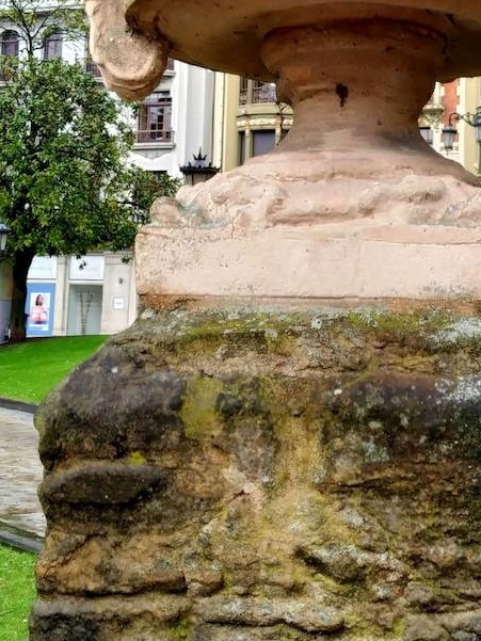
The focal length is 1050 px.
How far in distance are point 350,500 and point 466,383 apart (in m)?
0.29

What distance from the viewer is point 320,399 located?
1.86 metres

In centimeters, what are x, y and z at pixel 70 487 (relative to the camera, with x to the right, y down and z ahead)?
(-29, 29, 195)

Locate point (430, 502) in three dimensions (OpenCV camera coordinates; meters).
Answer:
(0.32, 0.31, 1.81)

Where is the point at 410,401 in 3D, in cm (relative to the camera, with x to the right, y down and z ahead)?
(29, 14, 181)

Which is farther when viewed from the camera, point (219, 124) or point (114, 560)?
point (219, 124)

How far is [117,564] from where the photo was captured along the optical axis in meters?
1.96

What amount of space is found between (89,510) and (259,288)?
515 millimetres

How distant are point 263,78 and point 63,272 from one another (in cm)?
3129

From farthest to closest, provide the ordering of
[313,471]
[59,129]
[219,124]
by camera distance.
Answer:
[219,124]
[59,129]
[313,471]

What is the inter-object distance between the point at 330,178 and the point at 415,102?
14.1 inches

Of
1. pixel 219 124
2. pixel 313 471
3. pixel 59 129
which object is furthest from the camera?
pixel 219 124

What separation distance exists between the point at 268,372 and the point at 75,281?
3204cm

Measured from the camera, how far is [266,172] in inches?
86.3

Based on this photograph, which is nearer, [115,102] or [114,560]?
[114,560]

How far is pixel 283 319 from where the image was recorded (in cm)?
197

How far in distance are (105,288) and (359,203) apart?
31.2 m

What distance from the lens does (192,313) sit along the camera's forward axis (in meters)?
2.09

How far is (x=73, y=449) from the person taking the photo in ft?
6.44

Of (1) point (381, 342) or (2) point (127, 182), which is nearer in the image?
(1) point (381, 342)

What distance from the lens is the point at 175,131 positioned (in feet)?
107

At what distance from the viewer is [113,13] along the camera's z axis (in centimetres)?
242

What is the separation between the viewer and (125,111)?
27.3m
